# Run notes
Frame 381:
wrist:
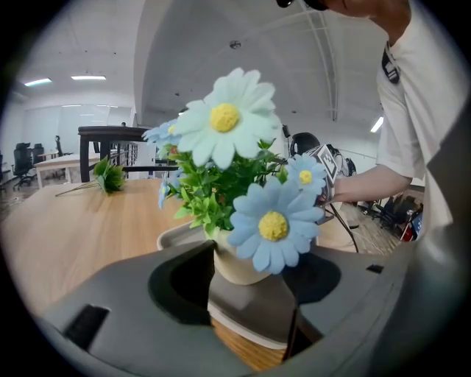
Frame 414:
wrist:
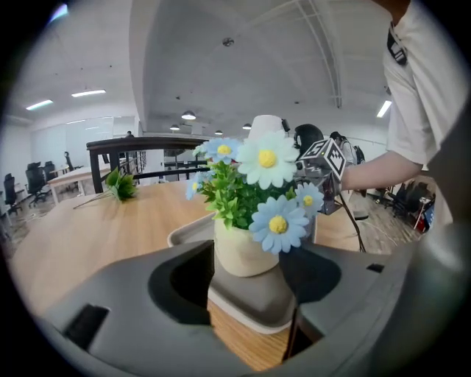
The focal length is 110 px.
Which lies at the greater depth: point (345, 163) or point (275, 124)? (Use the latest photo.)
point (275, 124)
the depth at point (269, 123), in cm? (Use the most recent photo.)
47.4
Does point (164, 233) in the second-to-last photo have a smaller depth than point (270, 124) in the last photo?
yes
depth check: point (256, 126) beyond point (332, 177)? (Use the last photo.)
yes
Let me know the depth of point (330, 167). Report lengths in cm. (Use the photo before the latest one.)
18.2
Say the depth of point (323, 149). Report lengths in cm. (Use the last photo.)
18.7
